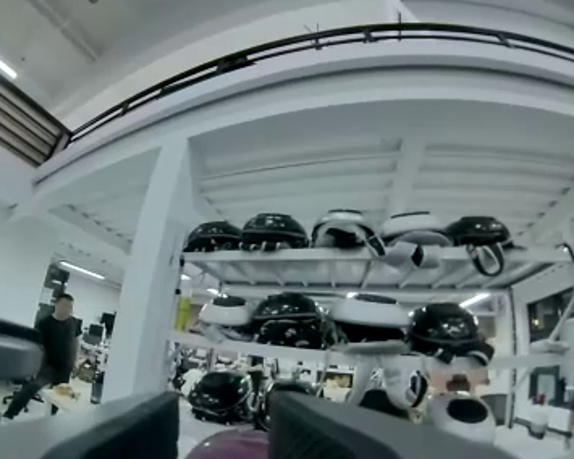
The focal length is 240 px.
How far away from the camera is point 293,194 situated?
246.5 centimetres

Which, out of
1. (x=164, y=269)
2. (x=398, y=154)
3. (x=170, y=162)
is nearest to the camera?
(x=164, y=269)

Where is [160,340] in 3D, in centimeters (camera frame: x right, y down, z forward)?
(-60.6, 54.1, 100.5)

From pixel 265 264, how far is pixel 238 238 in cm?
20.0

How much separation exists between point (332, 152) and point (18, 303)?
15.636ft

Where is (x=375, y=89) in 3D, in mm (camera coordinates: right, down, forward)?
(504, -762, 1299)

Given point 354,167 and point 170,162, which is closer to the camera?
point 170,162

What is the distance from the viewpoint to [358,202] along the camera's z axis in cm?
253.5

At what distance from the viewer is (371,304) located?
893mm

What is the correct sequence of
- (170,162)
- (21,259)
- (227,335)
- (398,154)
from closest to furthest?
(227,335), (170,162), (398,154), (21,259)

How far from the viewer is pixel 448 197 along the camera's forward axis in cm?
231.3

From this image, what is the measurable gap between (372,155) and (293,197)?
2.805ft

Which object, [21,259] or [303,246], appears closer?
[303,246]

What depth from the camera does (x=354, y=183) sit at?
2278 mm

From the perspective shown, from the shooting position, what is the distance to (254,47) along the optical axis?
7.018 feet

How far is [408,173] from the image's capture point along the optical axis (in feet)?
6.32

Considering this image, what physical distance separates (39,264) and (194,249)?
3914 mm

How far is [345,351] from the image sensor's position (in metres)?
0.85

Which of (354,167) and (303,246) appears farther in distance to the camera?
(354,167)

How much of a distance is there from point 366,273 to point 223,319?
2.518 ft

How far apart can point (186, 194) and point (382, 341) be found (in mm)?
1260

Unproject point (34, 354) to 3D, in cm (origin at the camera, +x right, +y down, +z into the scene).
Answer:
(-16.1, 7.8, 9.1)

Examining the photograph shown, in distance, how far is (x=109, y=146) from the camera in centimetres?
176.0
